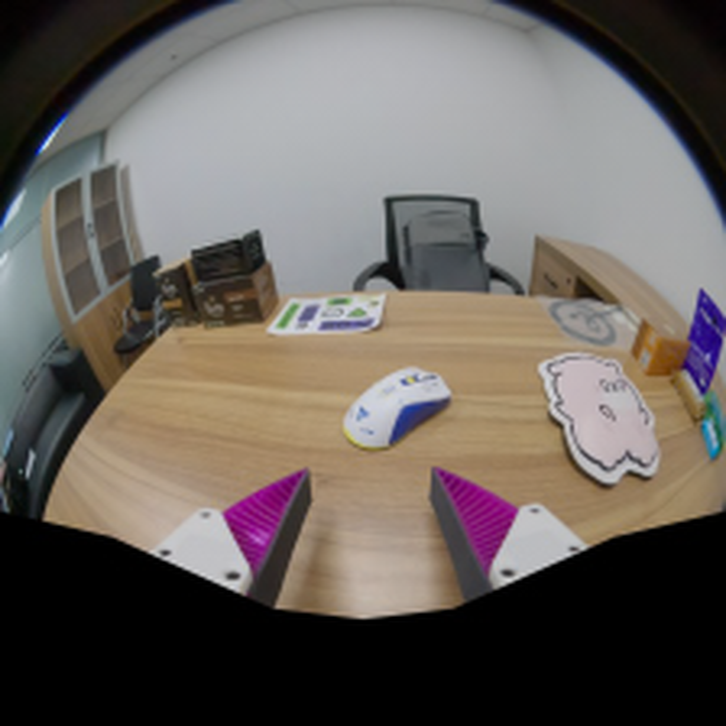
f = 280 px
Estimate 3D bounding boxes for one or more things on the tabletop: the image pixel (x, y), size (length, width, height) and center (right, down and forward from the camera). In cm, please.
white blue computer mouse: [393, 406]; [11.4, 5.1, 3.5]; [3.6, 4.7, 28.8] cm

